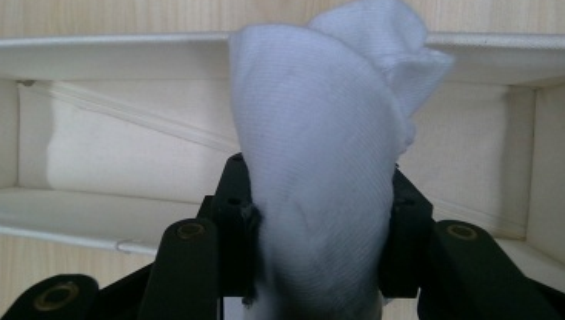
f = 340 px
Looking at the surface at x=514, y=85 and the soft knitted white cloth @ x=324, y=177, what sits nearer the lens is the soft knitted white cloth @ x=324, y=177.
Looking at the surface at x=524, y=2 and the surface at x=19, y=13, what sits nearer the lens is the surface at x=524, y=2.
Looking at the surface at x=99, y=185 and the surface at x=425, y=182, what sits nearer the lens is the surface at x=425, y=182.
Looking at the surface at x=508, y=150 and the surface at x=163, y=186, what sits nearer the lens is the surface at x=508, y=150.
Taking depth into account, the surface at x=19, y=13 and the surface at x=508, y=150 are forty centimetres apart.
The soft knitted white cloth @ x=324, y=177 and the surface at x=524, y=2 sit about twenty-two centimetres from each other.
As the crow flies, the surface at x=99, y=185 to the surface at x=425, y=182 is twenty-five centimetres.
